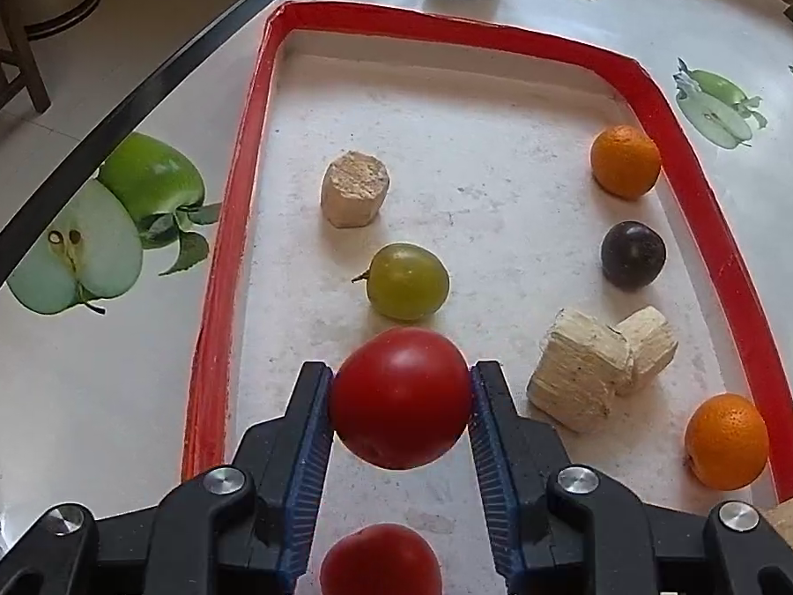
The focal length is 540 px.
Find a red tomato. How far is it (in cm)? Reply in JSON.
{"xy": [401, 395], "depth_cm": 10.5}
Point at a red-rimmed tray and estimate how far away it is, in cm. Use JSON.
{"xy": [733, 259], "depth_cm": 20.4}
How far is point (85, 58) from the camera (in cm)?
143.8
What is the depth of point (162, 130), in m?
0.217
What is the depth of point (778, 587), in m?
0.049
